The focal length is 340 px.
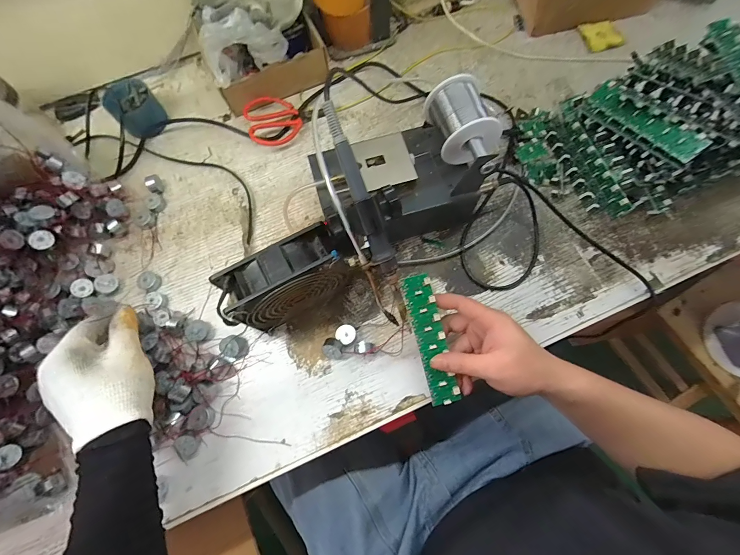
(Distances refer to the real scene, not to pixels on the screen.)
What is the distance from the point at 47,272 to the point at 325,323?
360 millimetres

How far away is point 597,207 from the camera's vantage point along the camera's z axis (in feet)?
1.380

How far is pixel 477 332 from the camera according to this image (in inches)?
14.18

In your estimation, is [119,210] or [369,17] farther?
[369,17]

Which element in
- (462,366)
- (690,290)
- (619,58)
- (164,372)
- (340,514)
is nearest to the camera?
(462,366)

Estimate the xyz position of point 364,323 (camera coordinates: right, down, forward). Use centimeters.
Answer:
(-0.6, 5.6, 41.6)

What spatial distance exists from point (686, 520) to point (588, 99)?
0.453m

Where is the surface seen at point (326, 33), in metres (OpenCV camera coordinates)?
(-0.068, -0.380, 0.536)

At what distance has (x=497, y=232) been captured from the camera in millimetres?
445

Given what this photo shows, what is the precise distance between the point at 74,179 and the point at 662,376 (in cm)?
128.6

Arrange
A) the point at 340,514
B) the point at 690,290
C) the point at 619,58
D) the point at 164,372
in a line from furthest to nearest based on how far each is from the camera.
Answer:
the point at 690,290
the point at 619,58
the point at 340,514
the point at 164,372

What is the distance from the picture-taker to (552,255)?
16.94 inches

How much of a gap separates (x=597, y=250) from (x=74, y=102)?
0.777 meters

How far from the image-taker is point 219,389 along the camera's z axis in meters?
0.394

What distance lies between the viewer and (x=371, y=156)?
0.387 m

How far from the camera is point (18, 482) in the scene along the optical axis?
0.353 meters

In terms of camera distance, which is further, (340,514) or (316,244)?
(340,514)

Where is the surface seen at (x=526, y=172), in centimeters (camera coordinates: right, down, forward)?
(20.8, -13.9, 45.6)

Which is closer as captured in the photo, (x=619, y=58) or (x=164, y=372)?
(x=164, y=372)

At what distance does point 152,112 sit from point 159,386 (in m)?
0.395

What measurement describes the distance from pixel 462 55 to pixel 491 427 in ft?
1.834

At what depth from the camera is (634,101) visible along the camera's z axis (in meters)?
0.397

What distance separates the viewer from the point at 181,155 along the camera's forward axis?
500mm
